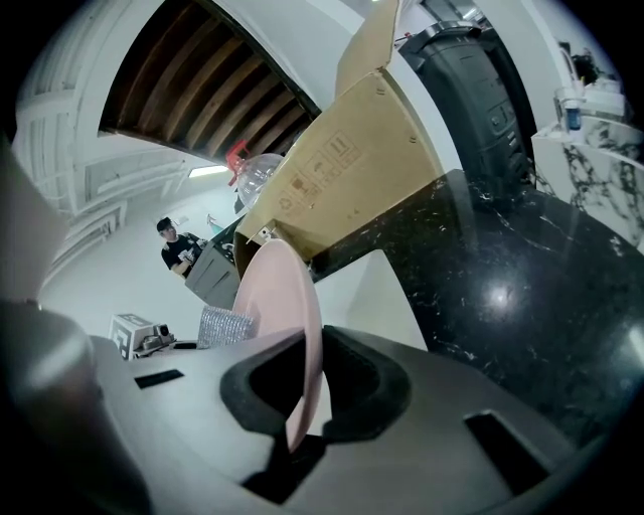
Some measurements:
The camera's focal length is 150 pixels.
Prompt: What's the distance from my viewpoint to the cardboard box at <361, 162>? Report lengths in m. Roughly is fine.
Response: 0.30 meters.

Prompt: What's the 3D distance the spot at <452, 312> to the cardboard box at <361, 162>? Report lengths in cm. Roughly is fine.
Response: 32 centimeters.

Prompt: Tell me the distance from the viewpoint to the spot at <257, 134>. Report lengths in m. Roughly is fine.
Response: 1.53 meters.

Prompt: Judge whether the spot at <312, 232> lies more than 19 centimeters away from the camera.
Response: Yep.

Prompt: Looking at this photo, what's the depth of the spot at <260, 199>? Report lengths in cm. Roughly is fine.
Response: 36 centimeters.

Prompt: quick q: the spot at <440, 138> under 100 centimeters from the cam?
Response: Yep.

